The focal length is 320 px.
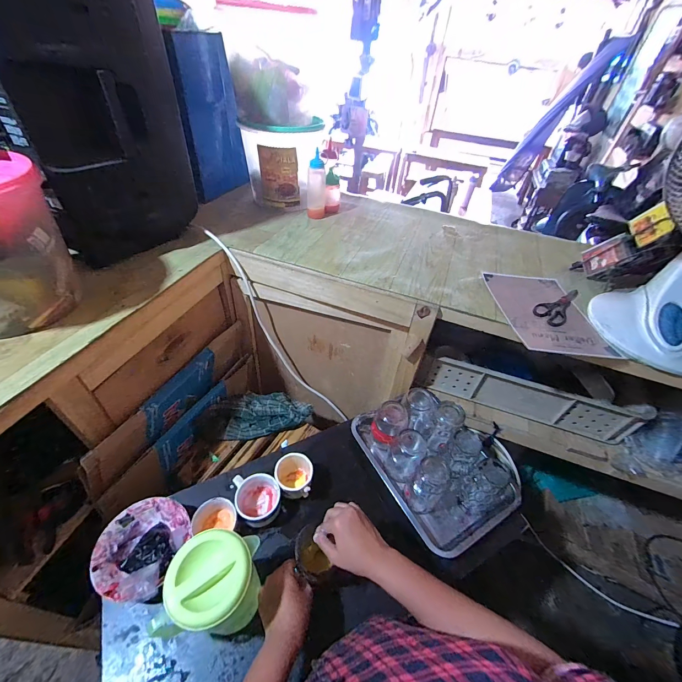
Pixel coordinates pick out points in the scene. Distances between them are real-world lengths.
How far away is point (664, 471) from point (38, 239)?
1526mm

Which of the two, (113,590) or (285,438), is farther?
(285,438)

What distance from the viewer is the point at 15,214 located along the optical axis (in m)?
0.493

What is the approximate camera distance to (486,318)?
71.9 centimetres

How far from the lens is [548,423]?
3.034ft

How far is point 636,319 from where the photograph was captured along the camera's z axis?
0.711 m

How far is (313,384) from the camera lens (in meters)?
1.103

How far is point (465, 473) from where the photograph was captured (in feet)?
2.217

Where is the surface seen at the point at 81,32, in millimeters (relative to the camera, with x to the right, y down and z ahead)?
(-424, -503, 518)

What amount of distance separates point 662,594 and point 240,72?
220.2 centimetres

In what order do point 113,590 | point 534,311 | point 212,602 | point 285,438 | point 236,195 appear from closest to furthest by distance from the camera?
point 212,602
point 113,590
point 534,311
point 285,438
point 236,195

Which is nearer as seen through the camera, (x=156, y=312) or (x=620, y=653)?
(x=156, y=312)

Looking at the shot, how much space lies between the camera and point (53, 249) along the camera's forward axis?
1.848 ft

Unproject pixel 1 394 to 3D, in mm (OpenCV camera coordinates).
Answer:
(-517, 81, 483)

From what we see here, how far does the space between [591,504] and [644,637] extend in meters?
0.421

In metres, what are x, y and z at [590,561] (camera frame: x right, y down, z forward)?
(0.988, 0.872, 1.259)

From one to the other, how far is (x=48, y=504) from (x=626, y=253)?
1.412m

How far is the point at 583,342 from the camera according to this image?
68.9cm

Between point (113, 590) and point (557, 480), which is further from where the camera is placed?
point (557, 480)

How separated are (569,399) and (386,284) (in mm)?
589

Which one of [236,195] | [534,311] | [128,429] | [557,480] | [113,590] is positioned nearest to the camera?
[113,590]

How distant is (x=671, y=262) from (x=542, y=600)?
1.314 m

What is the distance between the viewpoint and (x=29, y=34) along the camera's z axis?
1.577 ft
